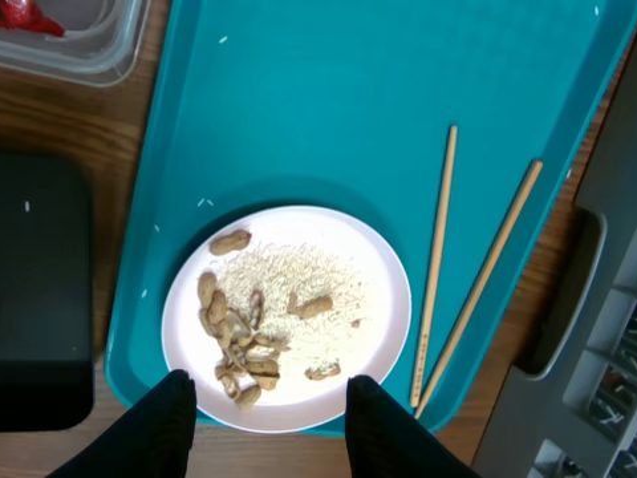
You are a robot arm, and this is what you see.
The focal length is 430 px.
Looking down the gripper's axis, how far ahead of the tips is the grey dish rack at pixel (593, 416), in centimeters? About 16.6 cm, forward only.
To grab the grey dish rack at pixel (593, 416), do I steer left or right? From what I can see, right.
